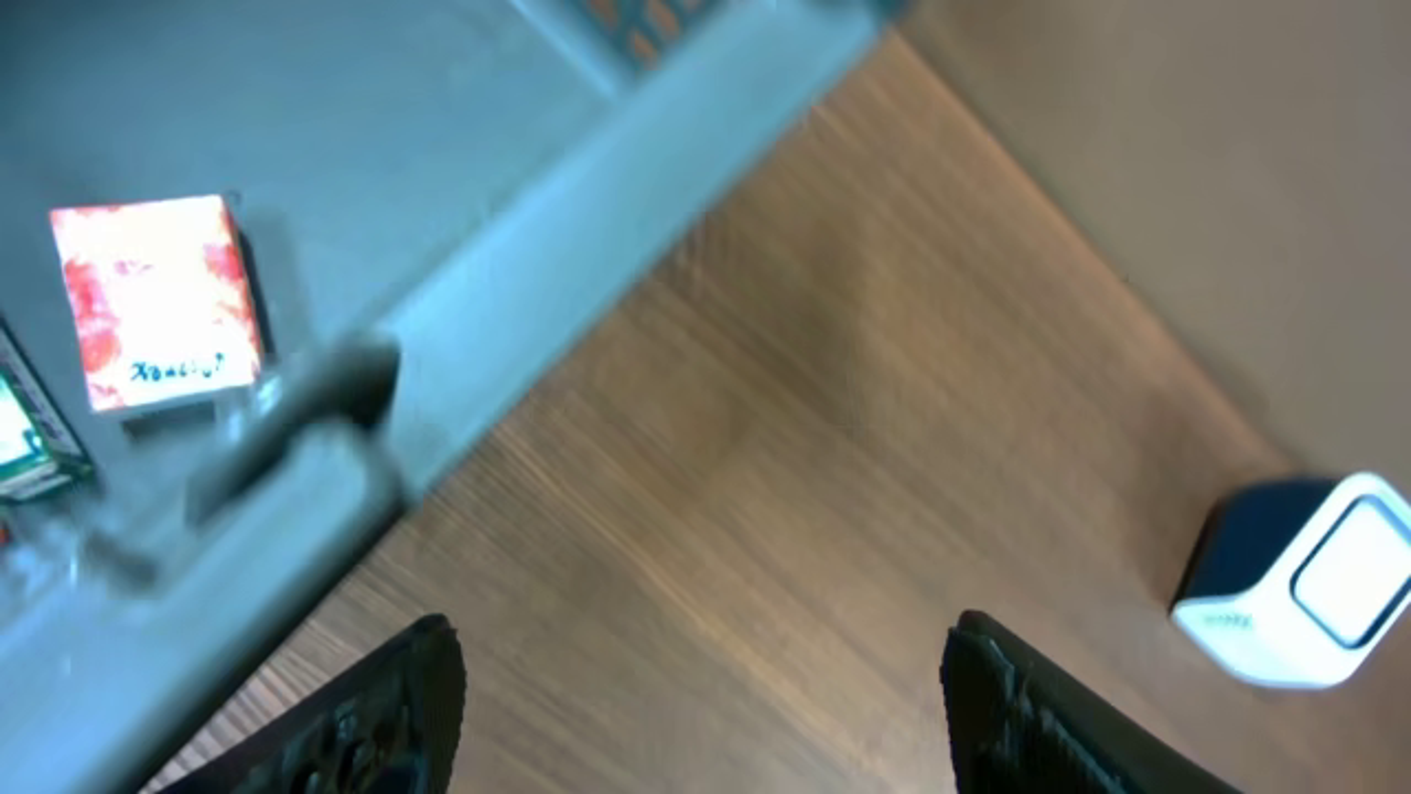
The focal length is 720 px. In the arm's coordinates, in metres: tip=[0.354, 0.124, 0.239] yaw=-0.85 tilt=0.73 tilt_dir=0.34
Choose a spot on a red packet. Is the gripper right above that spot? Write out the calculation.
Red packet: pixel (155, 272)
Spot straight below the gripper: (528, 578)
Error right in the picture ≈ -0.150 m
Error up in the picture ≈ 0.114 m
Picture right, in the arm's axes = (cos(yaw), sin(yaw)) = (cos(-0.85), sin(-0.85)) = (0.660, -0.751)
Picture up, in the arm's axes = (-sin(yaw), cos(yaw)) = (0.751, 0.660)
Move = error right × picture right + error up × picture up = -0.150 × (0.660, -0.751) + 0.114 × (0.751, 0.660) = (-0.013, 0.188) m
New position = tip + move = (0.354, 0.124) + (-0.013, 0.188) = (0.341, 0.312) m
Length of the move = √((-0.013)² + 0.188²) = 0.188 m
Lined up (within 0.02 m)? 0.188 ≥ 0.02, so no
